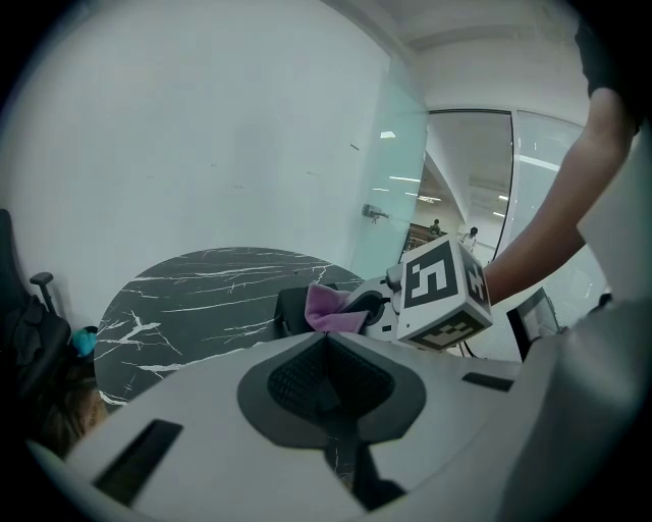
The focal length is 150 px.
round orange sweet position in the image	round orange sweet not visible
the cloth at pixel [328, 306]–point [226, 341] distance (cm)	20
